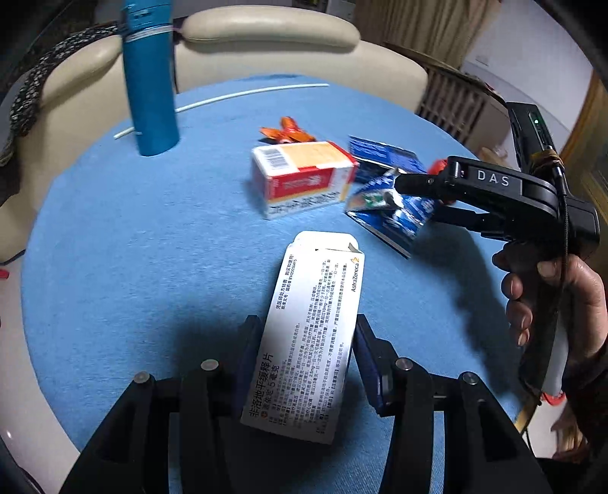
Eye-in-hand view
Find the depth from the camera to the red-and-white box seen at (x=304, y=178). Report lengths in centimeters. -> About 17.1 centimeters from the camera.
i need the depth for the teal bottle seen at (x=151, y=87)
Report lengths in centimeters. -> Somewhere near 17.3 centimeters.
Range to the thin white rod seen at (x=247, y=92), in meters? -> 0.393 meters, roughly.
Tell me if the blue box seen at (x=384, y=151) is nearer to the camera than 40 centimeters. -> yes
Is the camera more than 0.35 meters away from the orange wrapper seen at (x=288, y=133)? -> no
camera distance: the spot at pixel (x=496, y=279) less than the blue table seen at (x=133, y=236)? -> no
